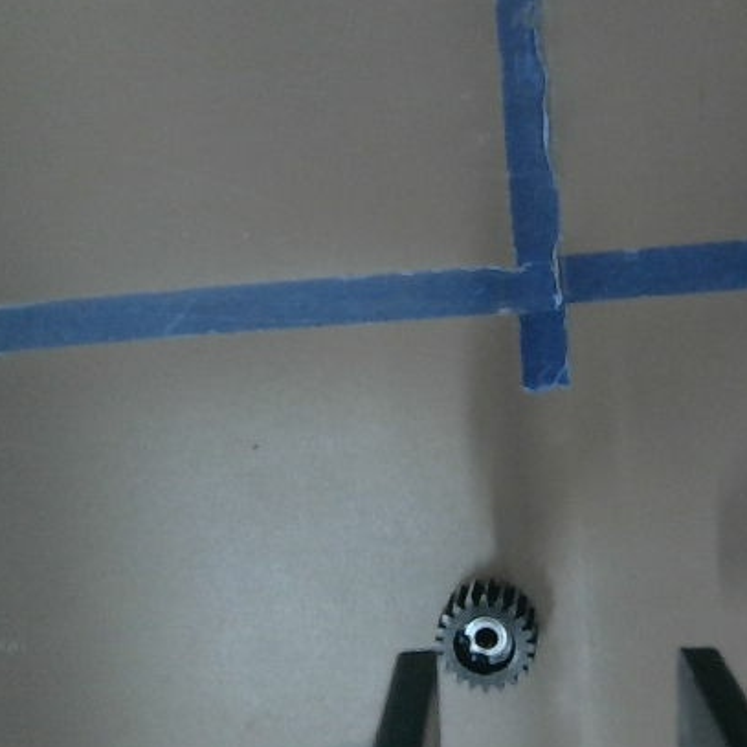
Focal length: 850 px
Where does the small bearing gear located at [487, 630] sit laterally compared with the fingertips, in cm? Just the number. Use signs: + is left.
1.3
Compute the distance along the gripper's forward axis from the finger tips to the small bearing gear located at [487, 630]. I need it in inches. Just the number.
0.9
